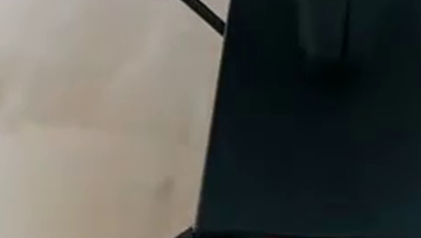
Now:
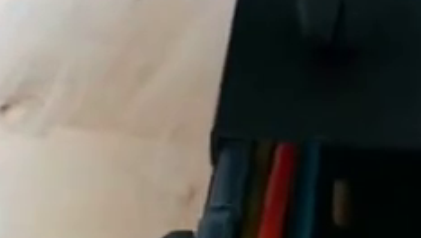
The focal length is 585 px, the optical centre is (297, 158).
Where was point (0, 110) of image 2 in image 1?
out of view
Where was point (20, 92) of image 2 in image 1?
out of view
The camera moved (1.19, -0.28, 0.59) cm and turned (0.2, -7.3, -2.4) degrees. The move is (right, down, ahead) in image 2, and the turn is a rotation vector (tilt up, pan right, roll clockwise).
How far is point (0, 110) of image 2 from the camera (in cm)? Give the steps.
Same point in image 1: out of view, so can't triangulate
Estimated depth ≈ 15.3 cm
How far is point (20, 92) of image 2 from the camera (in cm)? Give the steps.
Same point in image 1: out of view, so can't triangulate
Estimated depth ≈ 15.8 cm
